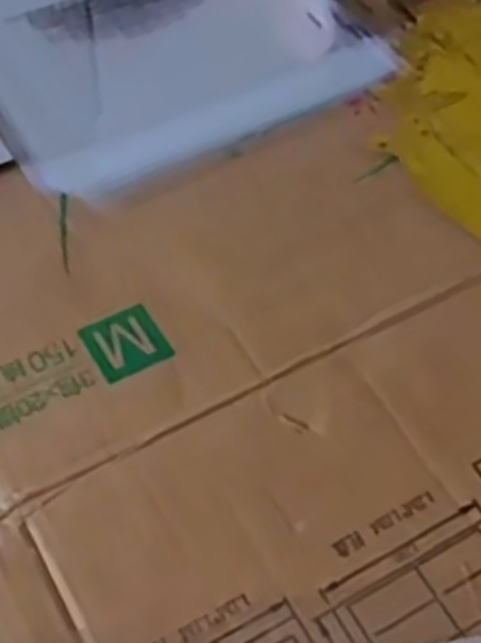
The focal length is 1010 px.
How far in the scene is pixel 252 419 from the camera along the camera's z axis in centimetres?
43.6

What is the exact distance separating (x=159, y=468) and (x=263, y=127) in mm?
211

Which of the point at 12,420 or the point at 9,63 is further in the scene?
the point at 9,63

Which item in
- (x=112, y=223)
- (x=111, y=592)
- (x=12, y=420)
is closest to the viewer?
(x=111, y=592)

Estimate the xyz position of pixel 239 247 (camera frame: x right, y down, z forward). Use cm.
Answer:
(-0.1, -3.6, 49.5)

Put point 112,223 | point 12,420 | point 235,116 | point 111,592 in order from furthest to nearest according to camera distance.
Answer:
point 235,116
point 112,223
point 12,420
point 111,592

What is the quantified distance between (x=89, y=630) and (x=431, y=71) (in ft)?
1.19

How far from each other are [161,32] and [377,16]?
129 mm

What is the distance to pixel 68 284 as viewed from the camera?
47.3 cm

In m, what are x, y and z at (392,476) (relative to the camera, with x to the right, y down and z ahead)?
(0.063, 0.064, 0.424)

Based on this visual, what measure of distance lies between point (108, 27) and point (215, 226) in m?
0.16

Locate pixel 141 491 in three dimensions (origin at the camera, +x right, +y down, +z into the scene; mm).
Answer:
(-41, 70, 414)

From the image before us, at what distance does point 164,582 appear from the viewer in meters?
0.39

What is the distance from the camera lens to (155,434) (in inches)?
16.85

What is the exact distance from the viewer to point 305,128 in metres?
0.55

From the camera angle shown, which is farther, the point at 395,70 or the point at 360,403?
the point at 395,70

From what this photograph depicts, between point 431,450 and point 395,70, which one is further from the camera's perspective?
point 395,70

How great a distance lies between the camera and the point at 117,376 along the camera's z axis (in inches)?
17.50

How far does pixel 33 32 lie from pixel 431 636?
38.8 cm

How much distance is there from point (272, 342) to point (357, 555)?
0.339 ft

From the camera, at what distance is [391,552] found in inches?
16.00

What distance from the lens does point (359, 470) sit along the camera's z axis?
0.43m

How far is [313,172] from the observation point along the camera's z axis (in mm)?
529
